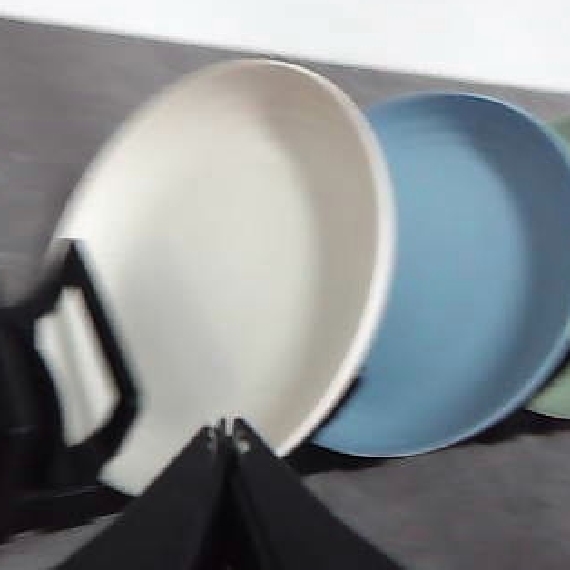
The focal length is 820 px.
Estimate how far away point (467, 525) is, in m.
0.458
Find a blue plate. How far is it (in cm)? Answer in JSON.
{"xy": [496, 238], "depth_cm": 42.9}
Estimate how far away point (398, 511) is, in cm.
45.0
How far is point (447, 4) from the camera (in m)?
0.871
